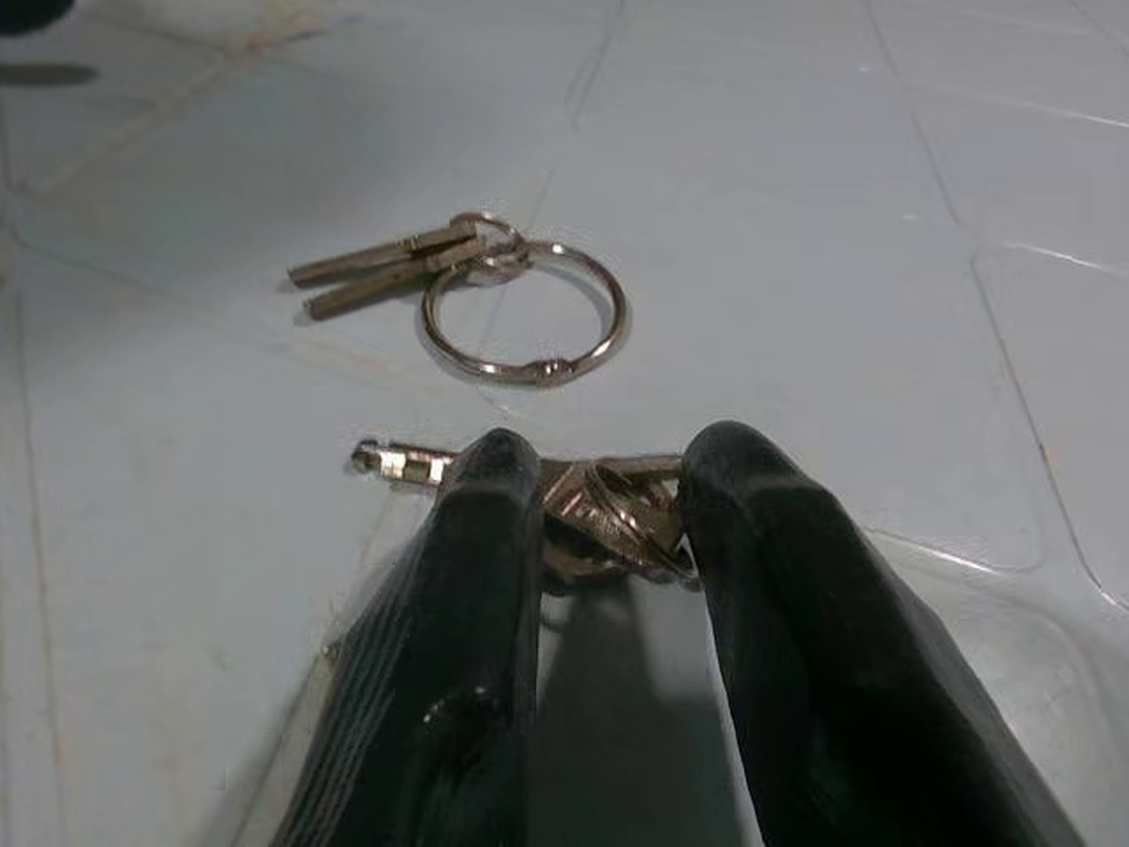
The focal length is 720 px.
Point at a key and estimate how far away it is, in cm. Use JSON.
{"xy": [320, 272], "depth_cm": 15.2}
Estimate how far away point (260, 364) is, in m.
0.13
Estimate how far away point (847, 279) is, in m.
0.17
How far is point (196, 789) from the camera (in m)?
0.09
